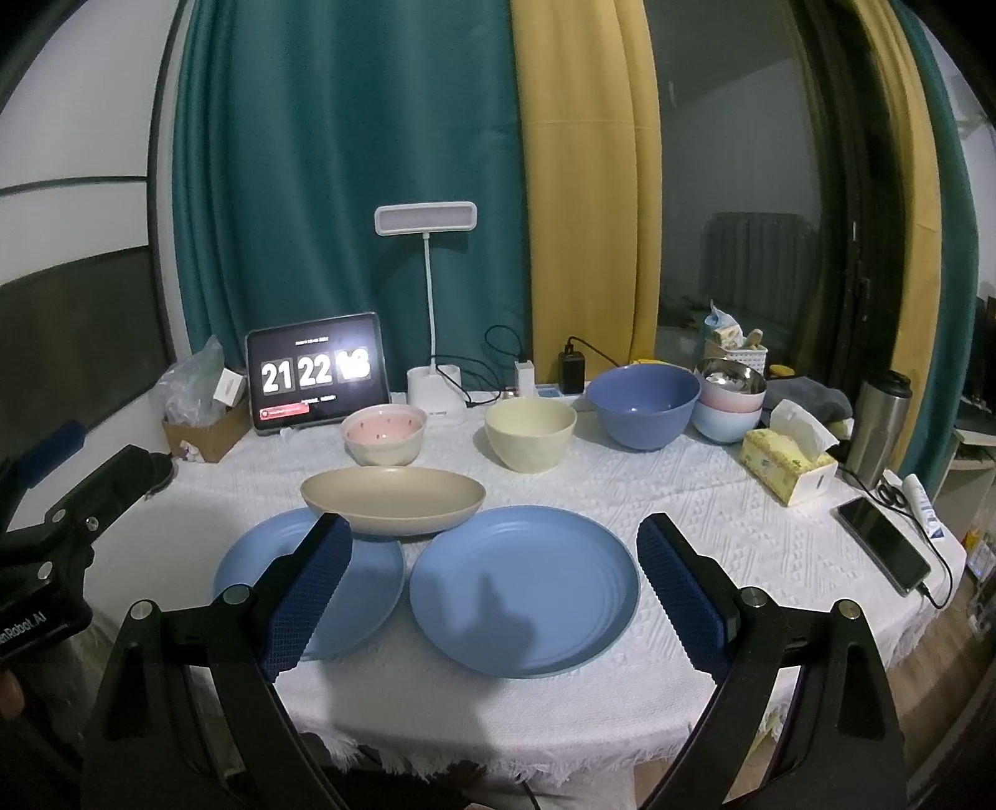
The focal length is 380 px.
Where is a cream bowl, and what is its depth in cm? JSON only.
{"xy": [530, 417], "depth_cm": 53.8}
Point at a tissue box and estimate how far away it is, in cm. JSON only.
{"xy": [769, 453], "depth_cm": 38.4}
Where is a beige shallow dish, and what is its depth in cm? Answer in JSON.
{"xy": [392, 501], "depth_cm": 41.2}
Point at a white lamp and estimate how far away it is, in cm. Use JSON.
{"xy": [430, 392], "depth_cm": 62.8}
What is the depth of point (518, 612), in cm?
28.3
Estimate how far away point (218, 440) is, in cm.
48.4
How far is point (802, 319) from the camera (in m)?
1.072
